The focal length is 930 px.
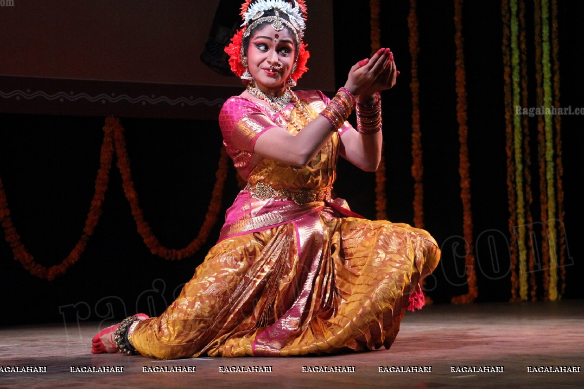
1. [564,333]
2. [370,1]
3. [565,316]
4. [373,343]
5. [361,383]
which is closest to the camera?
[361,383]

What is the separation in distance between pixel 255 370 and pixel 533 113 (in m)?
4.07

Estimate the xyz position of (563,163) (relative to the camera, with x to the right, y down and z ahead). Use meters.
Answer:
(1.85, -0.21, 6.29)

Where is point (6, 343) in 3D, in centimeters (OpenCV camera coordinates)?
(-118, 62, 386)

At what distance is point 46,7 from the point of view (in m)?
4.75

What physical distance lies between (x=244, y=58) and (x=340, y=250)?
798 millimetres

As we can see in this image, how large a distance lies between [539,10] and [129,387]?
185 inches

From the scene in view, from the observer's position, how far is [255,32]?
3.38 metres

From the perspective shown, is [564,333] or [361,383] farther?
[564,333]

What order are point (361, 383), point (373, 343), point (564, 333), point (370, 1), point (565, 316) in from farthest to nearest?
point (370, 1), point (565, 316), point (564, 333), point (373, 343), point (361, 383)

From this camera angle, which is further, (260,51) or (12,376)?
(260,51)

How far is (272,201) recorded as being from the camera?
3.29 m

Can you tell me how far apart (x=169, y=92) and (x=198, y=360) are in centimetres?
234

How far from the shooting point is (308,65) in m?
5.37

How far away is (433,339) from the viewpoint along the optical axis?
11.6 feet

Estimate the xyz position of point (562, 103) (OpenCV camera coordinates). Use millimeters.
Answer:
(1843, -622, 6278)

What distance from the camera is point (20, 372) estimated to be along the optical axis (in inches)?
107

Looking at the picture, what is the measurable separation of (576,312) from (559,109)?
183cm

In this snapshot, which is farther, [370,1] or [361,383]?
[370,1]

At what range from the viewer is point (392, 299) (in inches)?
118

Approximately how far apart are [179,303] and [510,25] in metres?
3.85

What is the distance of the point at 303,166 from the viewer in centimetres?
317

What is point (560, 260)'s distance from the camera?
6237 millimetres
